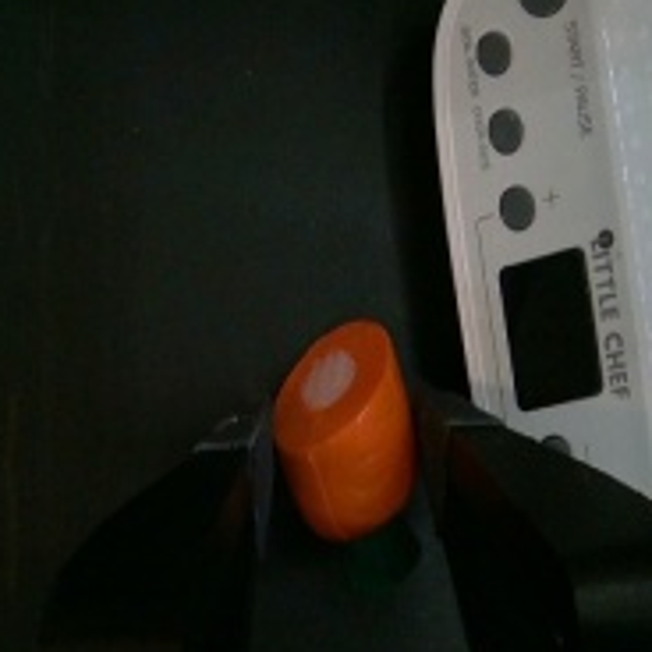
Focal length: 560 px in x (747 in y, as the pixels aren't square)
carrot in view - yes
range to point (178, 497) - 3.7 inches
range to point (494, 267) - 5.6 inches
